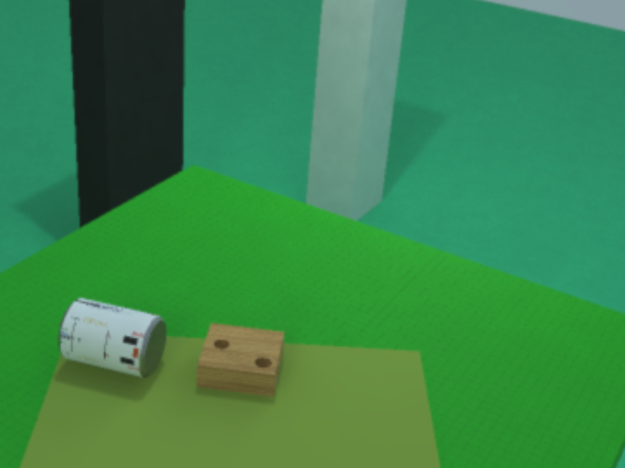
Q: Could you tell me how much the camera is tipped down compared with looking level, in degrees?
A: 30°
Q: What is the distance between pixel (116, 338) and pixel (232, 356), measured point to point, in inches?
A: 5.4 inches
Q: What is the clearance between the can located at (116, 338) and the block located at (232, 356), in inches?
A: 1.9 inches
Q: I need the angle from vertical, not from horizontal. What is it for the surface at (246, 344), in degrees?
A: 90°
